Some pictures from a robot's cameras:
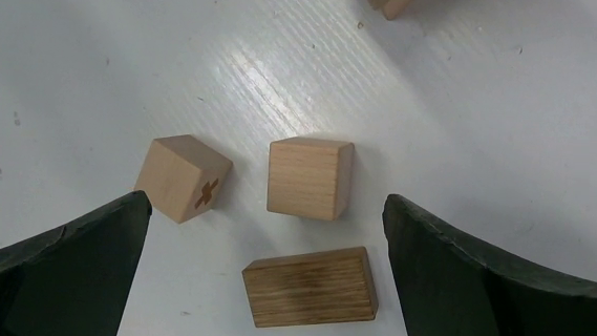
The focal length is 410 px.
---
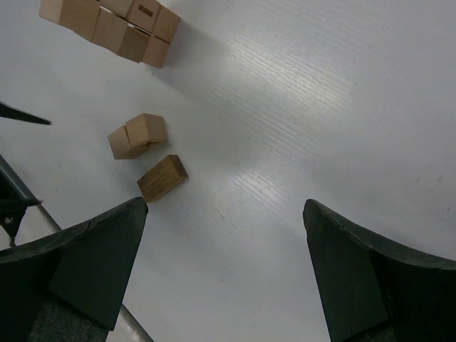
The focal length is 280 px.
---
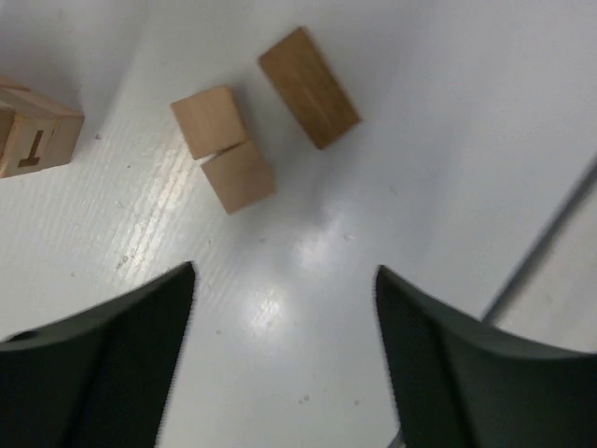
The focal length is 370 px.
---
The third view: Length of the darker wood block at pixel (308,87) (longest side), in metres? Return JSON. {"estimate_m": 0.060}
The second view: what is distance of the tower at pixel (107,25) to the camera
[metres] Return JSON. {"estimate_m": 0.245}
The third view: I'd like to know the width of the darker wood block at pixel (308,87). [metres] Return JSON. {"estimate_m": 0.030}
